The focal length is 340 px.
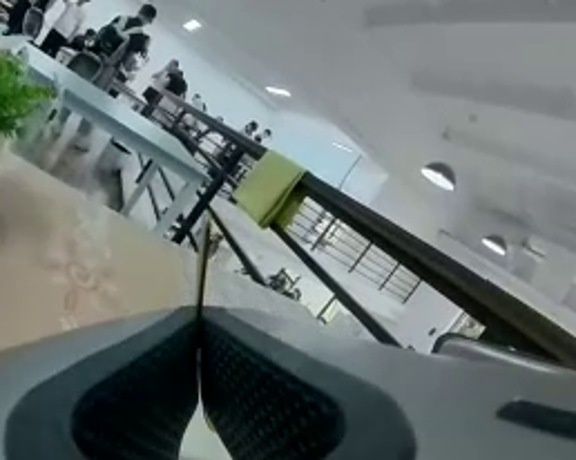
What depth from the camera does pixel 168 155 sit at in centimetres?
137.6

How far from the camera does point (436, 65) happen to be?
4010 mm

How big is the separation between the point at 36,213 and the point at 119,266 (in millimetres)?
121

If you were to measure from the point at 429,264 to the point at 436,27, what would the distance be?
361.9 centimetres

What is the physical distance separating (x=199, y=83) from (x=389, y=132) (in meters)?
2.809

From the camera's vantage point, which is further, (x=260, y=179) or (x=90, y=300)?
(x=260, y=179)

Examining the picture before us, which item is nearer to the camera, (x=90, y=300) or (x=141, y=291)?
(x=90, y=300)

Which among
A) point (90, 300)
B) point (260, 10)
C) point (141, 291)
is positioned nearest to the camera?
point (90, 300)

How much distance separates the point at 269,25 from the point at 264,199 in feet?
10.742

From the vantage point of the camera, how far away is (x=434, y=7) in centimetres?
299.4

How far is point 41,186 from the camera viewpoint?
14.41 inches

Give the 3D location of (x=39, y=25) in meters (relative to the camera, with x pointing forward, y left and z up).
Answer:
(2.673, 2.823, 2.335)

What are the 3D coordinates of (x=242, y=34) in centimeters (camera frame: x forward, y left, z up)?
(348.8, 44.0, 227.7)

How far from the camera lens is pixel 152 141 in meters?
1.349

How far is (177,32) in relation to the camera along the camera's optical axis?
12.962 feet

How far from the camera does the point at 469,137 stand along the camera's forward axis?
4.936 m

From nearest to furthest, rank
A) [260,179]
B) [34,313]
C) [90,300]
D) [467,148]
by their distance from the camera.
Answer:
[34,313] → [90,300] → [260,179] → [467,148]

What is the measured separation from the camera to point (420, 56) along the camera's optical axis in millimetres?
4006

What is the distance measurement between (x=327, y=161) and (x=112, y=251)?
5013mm

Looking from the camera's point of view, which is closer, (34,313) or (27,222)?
(34,313)

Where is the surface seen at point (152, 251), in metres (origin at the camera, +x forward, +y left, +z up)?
(0.480, 0.198, -0.038)

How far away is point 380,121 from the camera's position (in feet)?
15.248

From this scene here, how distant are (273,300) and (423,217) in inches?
220.64
